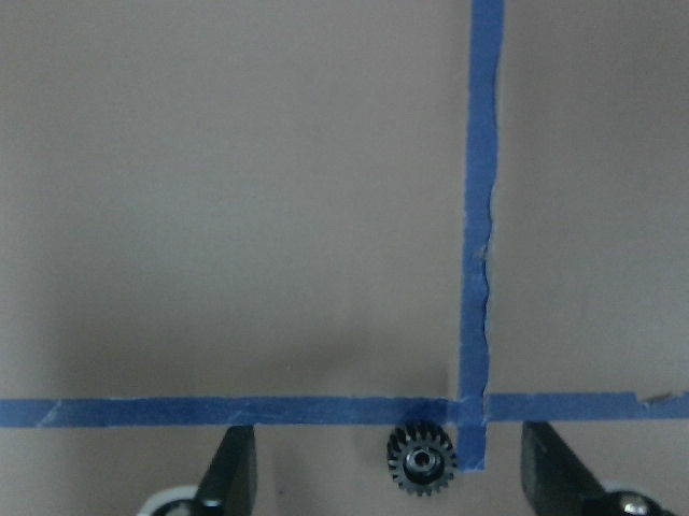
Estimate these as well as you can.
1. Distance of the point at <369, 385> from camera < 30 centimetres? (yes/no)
yes
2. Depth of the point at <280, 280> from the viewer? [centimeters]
16.0
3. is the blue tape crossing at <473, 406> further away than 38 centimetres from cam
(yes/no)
no
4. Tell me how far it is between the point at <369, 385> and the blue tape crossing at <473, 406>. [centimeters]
3.5
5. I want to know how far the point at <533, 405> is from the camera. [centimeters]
16.7
